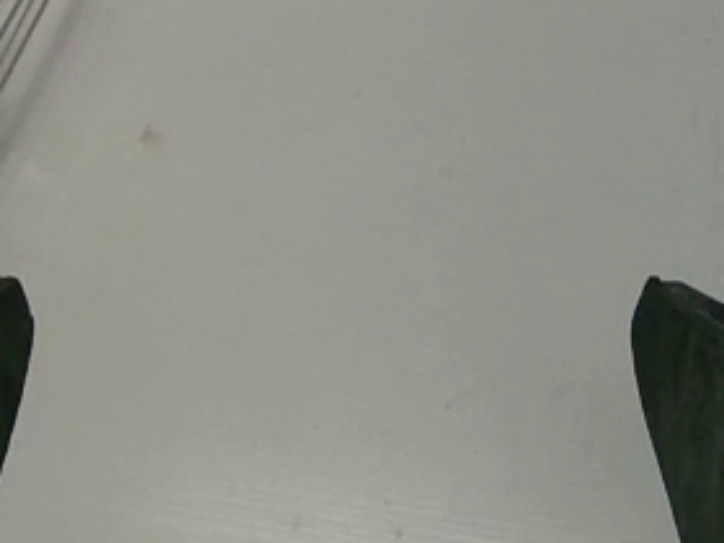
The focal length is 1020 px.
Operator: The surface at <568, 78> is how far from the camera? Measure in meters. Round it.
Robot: 0.60 m
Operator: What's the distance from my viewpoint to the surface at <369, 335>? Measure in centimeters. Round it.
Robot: 56 cm
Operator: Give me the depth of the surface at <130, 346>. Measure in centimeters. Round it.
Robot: 59 cm
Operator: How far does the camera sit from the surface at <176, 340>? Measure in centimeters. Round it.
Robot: 59 cm
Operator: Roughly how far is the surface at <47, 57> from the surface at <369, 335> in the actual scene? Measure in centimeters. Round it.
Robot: 33 cm
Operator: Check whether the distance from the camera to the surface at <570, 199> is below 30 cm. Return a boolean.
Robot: False
